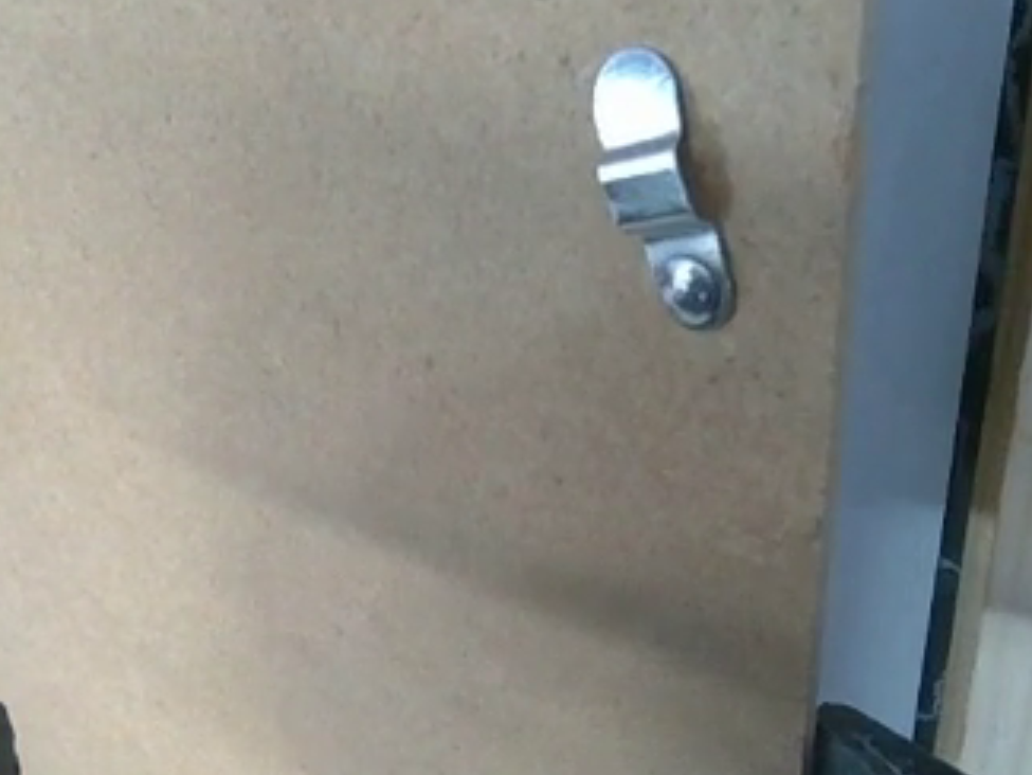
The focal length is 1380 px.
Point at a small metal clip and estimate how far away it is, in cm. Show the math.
Pixel: (633, 93)
Edge pixels: (617, 51), (692, 330)
Span in the image = √((692 − 617)² + (330 − 51)²) = 289 px
Physical span ≈ 2.7 cm
Distance from the camera = focal length × physical span ÷ span in the image = 1380 × 2.7 ÷ 289 = 12.9 cm
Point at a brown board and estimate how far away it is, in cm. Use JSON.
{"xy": [204, 430], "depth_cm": 19.4}
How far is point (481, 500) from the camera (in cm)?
16.5
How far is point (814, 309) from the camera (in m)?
0.125
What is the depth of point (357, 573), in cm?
18.8
